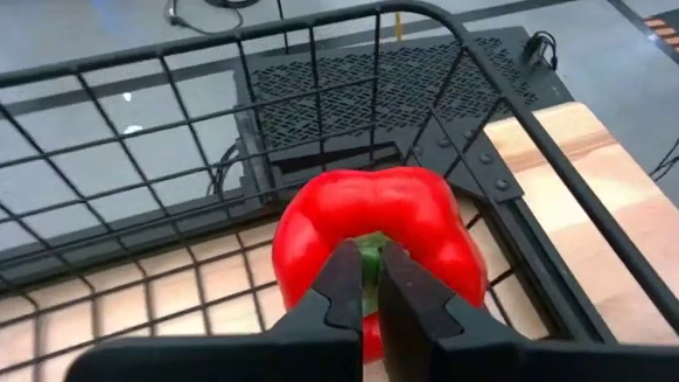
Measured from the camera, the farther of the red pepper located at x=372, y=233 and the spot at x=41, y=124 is the spot at x=41, y=124.
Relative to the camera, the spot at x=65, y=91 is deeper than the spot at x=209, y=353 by 1.39 m.
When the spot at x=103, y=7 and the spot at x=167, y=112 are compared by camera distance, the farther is the spot at x=103, y=7.
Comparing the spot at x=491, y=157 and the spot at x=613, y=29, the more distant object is the spot at x=613, y=29.
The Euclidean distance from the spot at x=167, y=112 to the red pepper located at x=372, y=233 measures 1.45 m.
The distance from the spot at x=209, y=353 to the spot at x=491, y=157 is 0.23 m.
